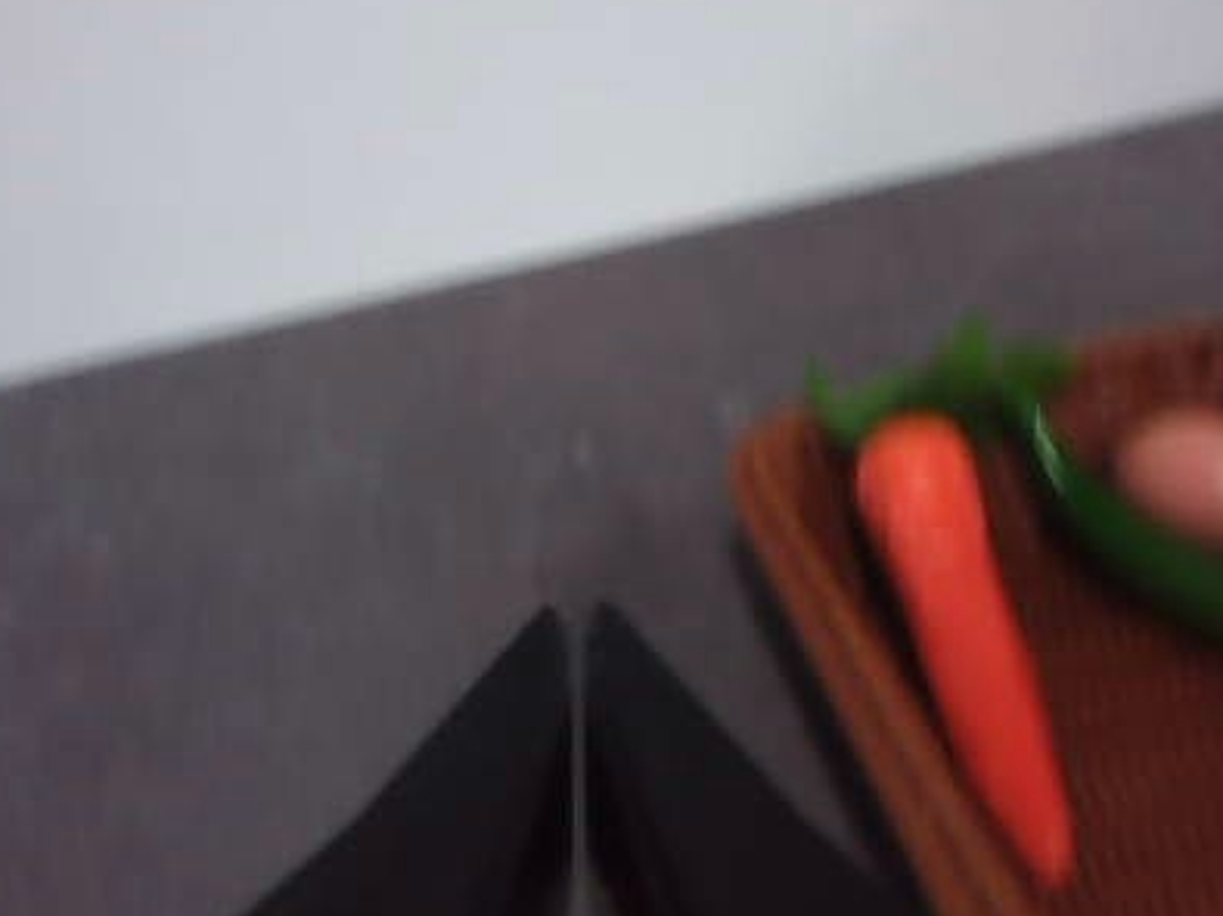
Query: Pick the item nearer the photo's right edge: the carrot or the egg at (1215, 479)?
Result: the egg
Query: Which direction of camera yaw, left or right, would take the egg at (1215, 479) farther from the middle of the image?
Result: left
Query: If you slide a sheet of paper down over the printed photo from its top edge, which of the carrot or the egg at (1215, 479) gets hidden first?
Result: the egg
Query: Suppose the carrot gets flicked horizontally so it crosses the whole picture before leaving. Does it go left or right?
Result: left
